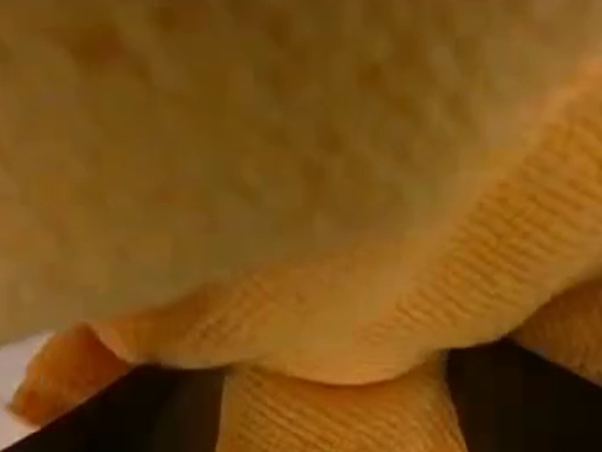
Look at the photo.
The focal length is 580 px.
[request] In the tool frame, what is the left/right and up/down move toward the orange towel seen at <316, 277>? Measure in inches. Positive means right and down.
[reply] [0, -1]
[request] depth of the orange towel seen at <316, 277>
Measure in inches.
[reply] 3
